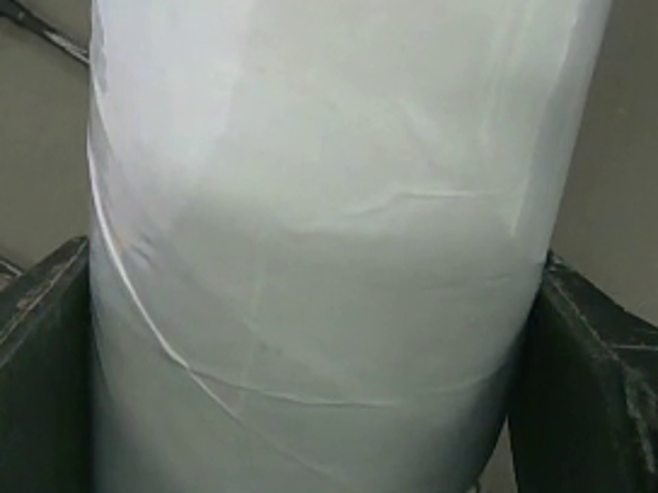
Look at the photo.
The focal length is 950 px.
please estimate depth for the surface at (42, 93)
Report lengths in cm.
Close to 42.5 centimeters.
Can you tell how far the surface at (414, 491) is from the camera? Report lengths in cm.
Roughly 11.7 centimeters from the viewpoint.
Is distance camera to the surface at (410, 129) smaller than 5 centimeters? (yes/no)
No
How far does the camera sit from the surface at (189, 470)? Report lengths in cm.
Approximately 11.3 centimeters.
